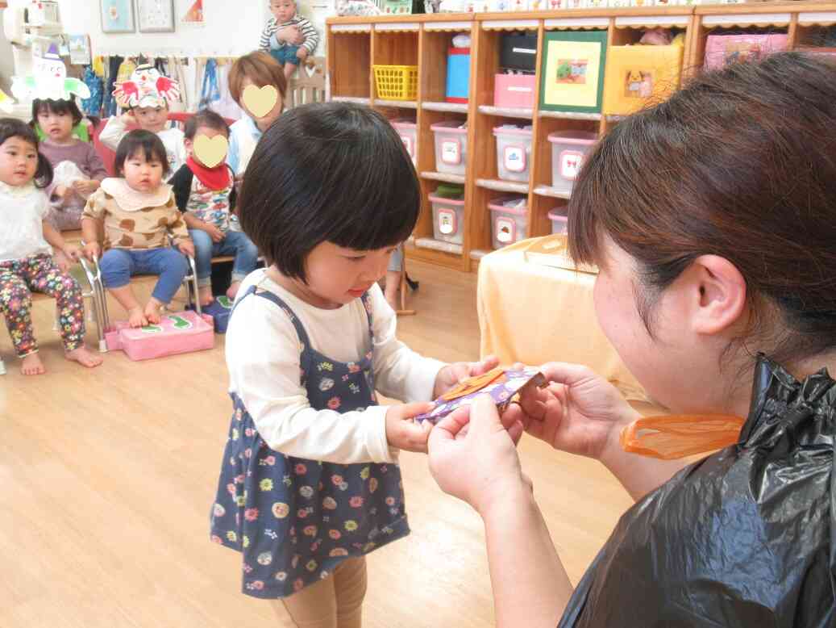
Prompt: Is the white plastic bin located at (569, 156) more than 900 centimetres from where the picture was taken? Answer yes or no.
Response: No

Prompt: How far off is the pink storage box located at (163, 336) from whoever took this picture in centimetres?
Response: Approx. 351 centimetres

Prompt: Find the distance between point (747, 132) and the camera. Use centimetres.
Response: Approx. 164 centimetres

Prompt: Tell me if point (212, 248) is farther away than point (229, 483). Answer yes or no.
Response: Yes

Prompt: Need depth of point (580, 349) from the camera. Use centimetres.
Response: Approx. 318 centimetres

